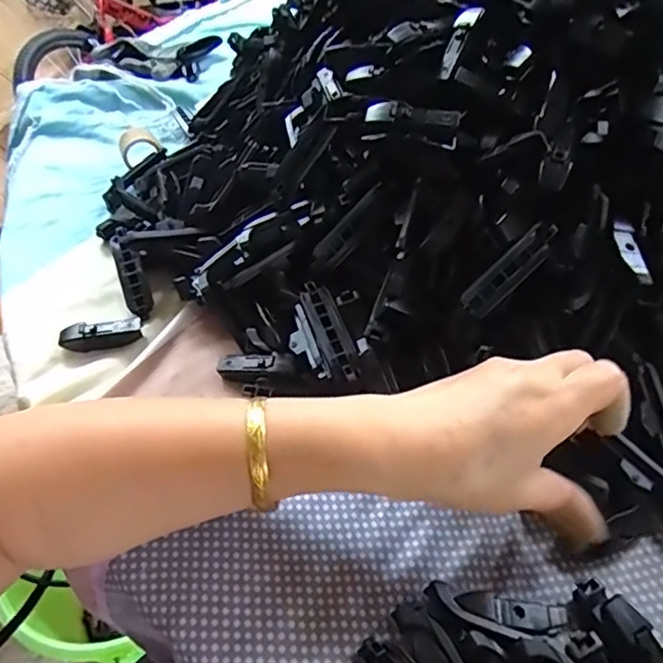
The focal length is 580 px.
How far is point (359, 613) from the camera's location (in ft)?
0.910

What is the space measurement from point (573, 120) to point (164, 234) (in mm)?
276

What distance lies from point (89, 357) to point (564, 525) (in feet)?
0.982

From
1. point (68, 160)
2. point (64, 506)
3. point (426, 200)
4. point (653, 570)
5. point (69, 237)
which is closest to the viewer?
point (64, 506)

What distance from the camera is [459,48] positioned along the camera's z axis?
35.7 cm

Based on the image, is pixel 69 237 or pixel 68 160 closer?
pixel 69 237

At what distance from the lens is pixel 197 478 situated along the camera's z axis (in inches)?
10.57

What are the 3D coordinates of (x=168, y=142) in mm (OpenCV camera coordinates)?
(-160, -185, 570)

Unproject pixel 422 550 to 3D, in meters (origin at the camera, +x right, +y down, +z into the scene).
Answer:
(0.047, 0.112, 0.298)

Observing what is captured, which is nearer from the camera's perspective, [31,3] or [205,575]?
[205,575]

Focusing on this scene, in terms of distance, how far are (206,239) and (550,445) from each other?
26.5 centimetres

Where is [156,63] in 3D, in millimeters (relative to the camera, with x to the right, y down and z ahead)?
(-192, -292, 635)

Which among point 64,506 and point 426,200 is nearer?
point 64,506

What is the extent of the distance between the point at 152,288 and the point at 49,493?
0.645ft

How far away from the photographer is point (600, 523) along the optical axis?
0.909 ft

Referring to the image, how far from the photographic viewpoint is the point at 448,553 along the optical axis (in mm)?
298

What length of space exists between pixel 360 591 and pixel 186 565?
0.288ft

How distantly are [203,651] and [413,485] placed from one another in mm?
125

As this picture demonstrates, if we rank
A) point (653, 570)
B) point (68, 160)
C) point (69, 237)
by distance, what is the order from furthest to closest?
point (68, 160), point (69, 237), point (653, 570)

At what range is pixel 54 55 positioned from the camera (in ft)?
6.181

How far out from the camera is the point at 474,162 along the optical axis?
33.9 cm

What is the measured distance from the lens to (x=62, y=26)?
6.594 ft

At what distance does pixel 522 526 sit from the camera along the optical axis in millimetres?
308
